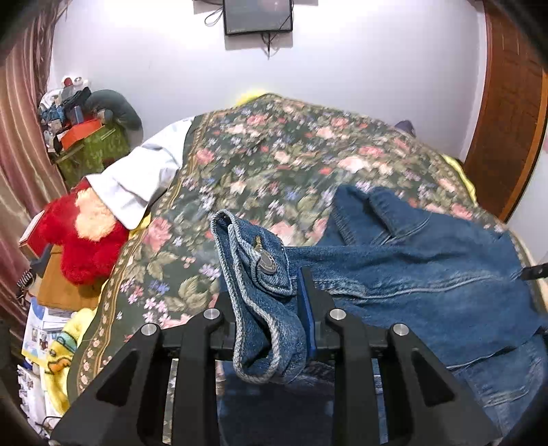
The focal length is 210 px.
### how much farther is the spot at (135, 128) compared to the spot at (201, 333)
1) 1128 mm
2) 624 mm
1

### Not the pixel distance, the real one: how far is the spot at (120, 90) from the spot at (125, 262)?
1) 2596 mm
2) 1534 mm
2

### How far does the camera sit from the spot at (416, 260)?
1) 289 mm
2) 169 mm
2

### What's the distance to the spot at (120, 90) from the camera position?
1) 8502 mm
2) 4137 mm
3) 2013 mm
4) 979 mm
4

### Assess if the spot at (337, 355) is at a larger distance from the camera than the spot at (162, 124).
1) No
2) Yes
1

